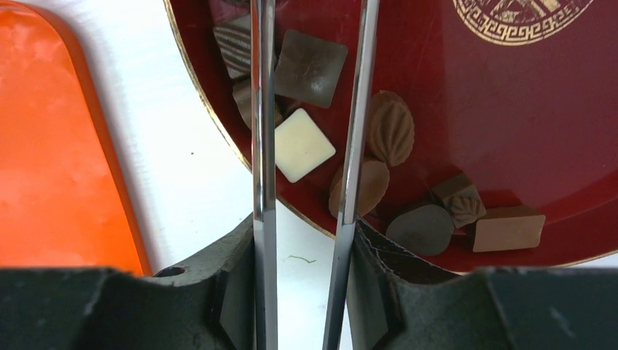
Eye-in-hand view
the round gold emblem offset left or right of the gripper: Right: 9.4 cm
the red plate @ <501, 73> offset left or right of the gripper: Right: 9.4 cm
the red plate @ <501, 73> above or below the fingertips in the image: Above
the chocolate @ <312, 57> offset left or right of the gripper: Right: 0.4 cm
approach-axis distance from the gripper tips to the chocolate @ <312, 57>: 4.1 cm
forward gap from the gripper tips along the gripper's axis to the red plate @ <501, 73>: 5.1 cm
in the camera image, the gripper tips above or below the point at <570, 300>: Above
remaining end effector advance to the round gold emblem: 6.2 cm
